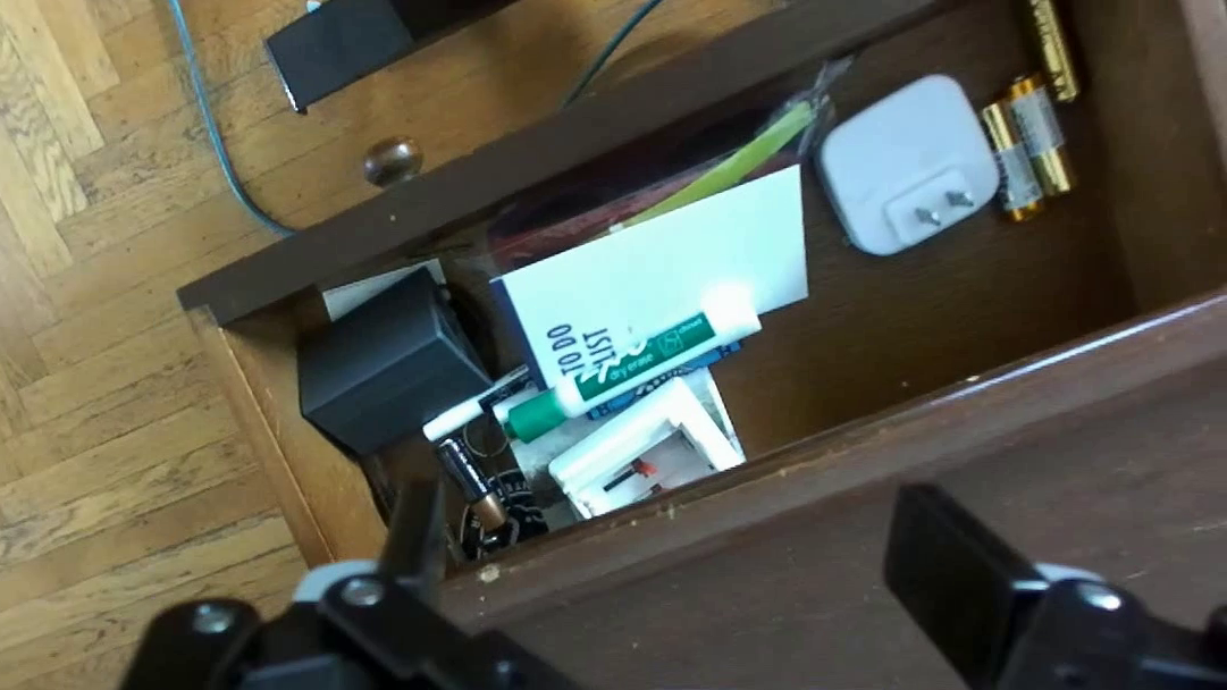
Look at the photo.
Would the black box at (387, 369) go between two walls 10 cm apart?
Yes.
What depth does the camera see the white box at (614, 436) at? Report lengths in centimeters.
35.9 cm.
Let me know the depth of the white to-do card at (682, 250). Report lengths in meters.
0.335 m.
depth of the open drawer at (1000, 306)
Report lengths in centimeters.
35.8 cm.
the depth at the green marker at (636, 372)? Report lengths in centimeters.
36.0 cm.
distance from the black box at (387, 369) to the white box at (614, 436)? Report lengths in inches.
4.0 in.
